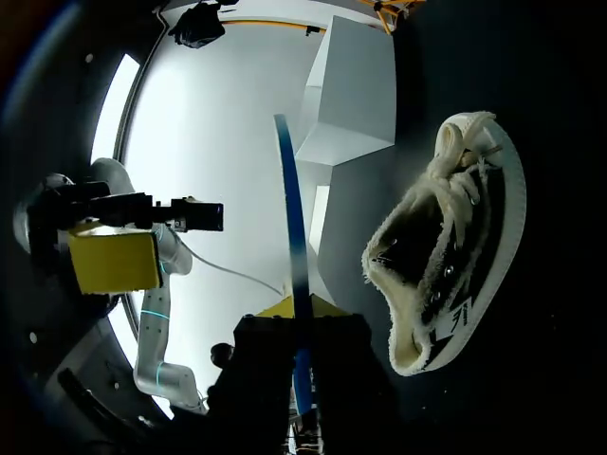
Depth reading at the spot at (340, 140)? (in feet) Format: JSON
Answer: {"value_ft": 1.2}
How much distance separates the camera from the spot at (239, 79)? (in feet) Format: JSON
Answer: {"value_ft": 4.0}
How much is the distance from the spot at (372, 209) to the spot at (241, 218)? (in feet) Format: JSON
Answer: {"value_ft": 4.2}
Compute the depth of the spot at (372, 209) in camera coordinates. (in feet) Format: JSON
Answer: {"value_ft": 1.2}
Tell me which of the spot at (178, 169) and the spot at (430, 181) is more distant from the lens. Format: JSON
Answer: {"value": "spot at (178, 169)"}
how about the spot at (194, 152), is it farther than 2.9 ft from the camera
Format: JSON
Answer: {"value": true}
